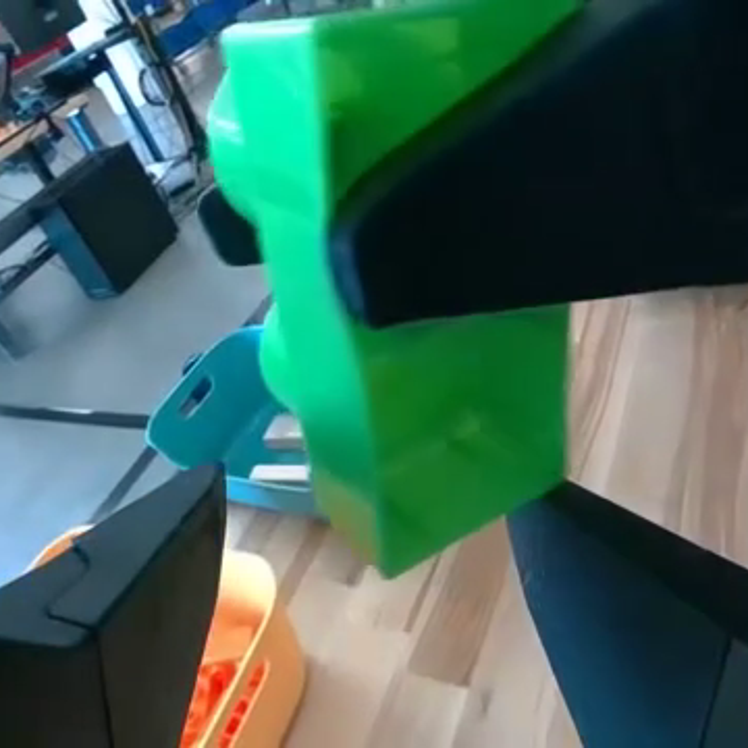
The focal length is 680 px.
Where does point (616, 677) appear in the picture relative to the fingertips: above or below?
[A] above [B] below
[B]
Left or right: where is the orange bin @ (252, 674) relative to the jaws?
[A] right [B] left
[B]
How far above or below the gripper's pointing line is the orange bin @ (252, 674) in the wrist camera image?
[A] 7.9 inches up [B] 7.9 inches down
[B]
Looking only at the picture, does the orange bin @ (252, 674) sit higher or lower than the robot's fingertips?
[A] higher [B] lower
[B]
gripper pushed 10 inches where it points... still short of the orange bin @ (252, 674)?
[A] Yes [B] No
[B]
